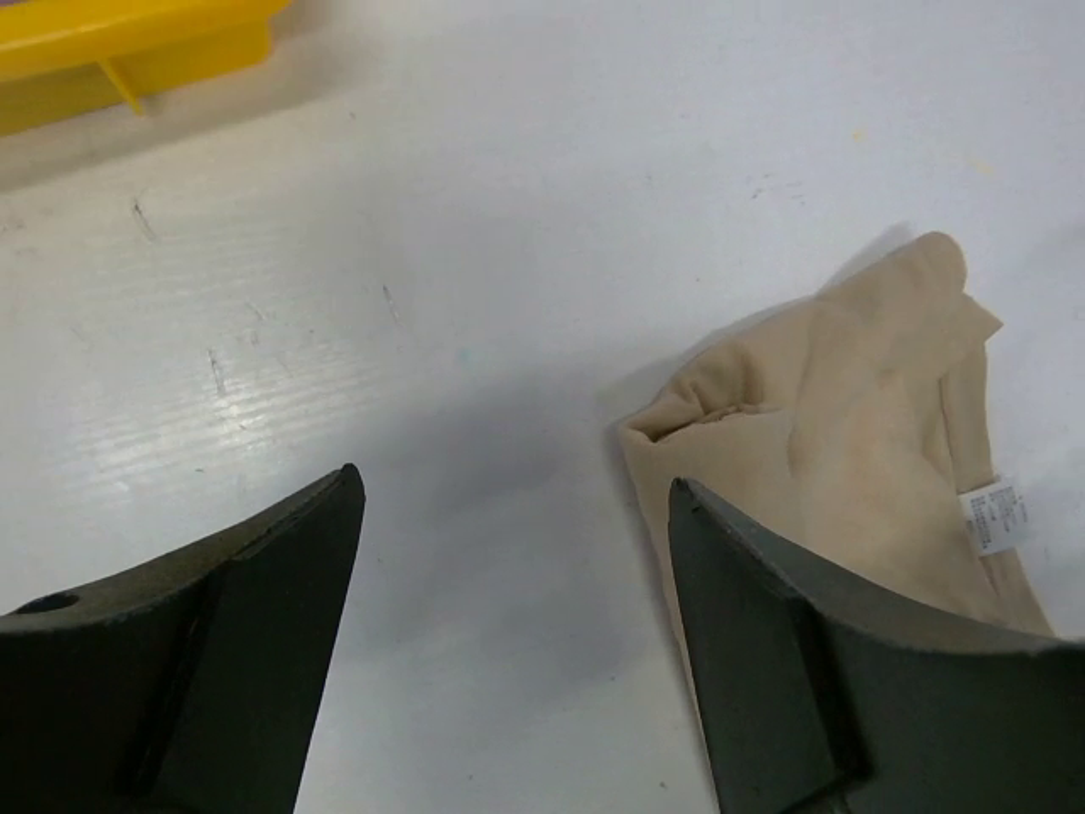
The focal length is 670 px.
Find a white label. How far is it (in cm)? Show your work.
Location: (995, 516)
Edge pixels: (986, 487), (1006, 548)
Span in the image = sqrt((1006 - 986)^2 + (548 - 487)^2) = 64 px
Actual span: about 3.2 cm
Depth = focal length * actual span / span in the image = 670 * 3.2 / 64 = 33.5 cm
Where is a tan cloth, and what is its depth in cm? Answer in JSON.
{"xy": [834, 419], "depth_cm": 29.3}
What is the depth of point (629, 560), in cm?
26.6
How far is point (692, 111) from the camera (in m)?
0.278
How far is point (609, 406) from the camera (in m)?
0.265
